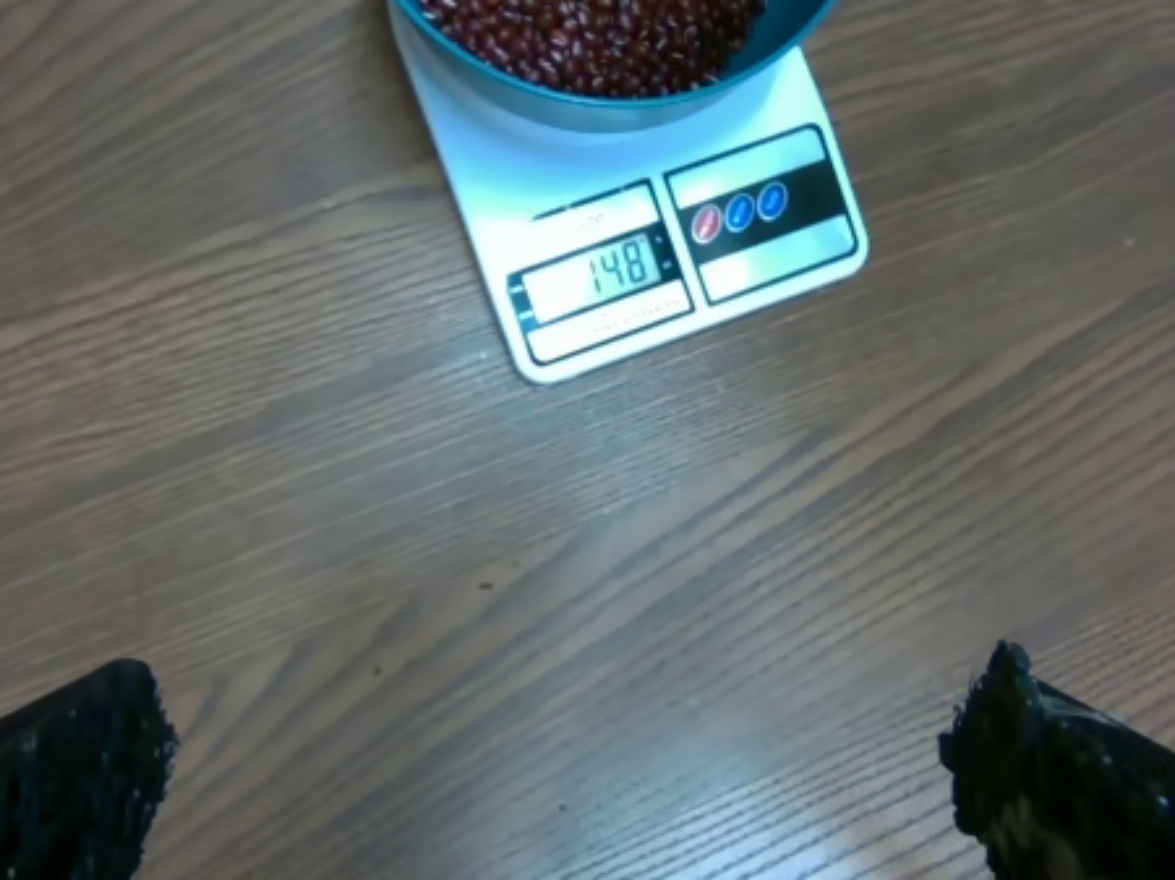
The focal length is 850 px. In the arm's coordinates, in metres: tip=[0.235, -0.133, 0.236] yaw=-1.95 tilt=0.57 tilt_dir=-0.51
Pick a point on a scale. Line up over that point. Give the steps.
Scale: pixel (643, 249)
Going straight down, the gripper lands at: (523, 564)
Error right in the picture ≈ 0.045 m
Error up in the picture ≈ 0.125 m
Picture right, in the arm's axes = (cos(yaw), sin(yaw)) = (cos(-1.95), sin(-1.95)) = (-0.370, -0.929)
Picture up, in the arm's axes = (-sin(yaw), cos(yaw)) = (0.929, -0.370)
Move = error right * picture right + error up * picture up = 0.045 * (-0.370, -0.929) + 0.125 * (0.929, -0.370) = (0.099, -0.088) m
New position = tip + move = (0.235, -0.133) + (0.099, -0.088) = (0.334, -0.221) m
Length of the move = sqrt(0.099^2 + (-0.088)^2) = 0.132 m
Lined up already (within 0.02 m)? 0.132 >= 0.02, so no
